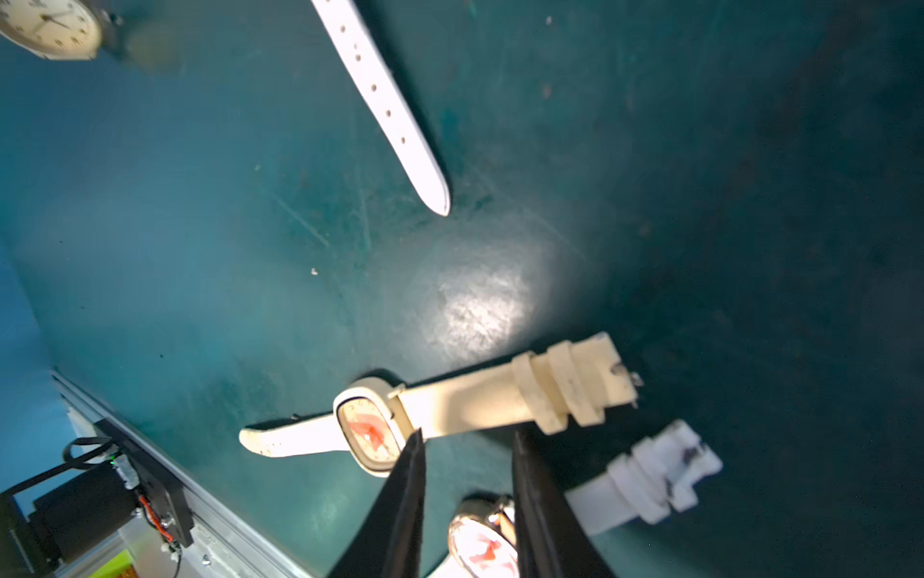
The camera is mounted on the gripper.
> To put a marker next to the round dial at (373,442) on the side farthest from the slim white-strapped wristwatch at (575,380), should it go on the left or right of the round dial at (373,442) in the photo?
left
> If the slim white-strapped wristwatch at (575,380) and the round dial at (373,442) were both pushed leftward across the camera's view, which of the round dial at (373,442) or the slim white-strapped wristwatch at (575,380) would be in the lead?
the round dial
